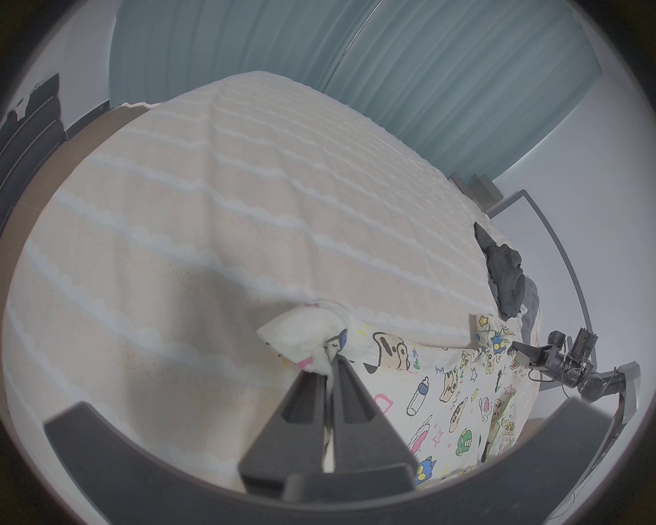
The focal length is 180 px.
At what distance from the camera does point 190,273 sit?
0.126m

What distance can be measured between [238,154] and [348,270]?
22.5 cm

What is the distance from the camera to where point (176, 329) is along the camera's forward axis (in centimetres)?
10.3

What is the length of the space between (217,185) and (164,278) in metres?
0.121

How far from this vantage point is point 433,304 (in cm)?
26.3

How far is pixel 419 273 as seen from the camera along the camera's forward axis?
281mm

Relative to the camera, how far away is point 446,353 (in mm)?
187

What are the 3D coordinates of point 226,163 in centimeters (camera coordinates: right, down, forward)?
(-13.5, -13.2, 19.8)

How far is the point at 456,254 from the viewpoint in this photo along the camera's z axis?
0.419 m

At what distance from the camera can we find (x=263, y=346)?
0.429 ft

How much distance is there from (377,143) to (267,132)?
1.442 feet

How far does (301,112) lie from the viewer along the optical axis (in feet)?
1.297

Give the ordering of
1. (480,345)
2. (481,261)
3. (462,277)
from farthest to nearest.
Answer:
(481,261), (462,277), (480,345)

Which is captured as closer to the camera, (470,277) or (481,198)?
(470,277)

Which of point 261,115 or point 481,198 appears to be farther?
point 481,198

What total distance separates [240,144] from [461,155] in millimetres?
1669

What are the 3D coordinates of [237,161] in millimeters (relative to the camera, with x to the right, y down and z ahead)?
(-124, -139, 208)

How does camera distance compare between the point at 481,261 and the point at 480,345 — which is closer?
the point at 480,345

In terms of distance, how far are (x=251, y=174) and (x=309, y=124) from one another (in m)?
0.284

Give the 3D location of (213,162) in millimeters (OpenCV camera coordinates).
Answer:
(-149, -130, 188)

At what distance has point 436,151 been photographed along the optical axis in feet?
3.622

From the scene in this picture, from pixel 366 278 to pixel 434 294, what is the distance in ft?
0.500

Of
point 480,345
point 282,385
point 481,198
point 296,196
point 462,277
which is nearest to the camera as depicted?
point 282,385
